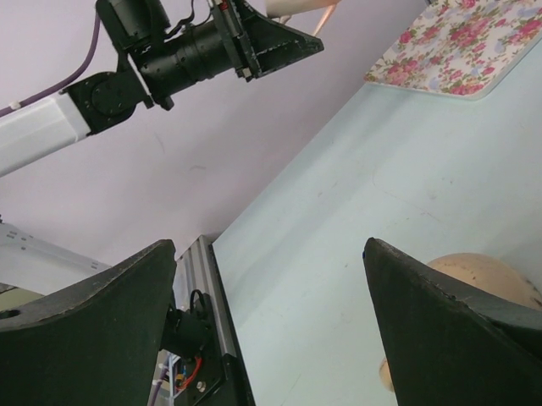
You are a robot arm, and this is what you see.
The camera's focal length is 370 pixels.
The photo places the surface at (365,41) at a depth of 77.1 centimeters.
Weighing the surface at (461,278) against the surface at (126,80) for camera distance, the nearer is the surface at (461,278).
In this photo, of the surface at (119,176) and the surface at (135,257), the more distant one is the surface at (119,176).
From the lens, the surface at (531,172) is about 36.9 centimeters away.
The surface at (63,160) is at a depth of 71.0 centimeters.
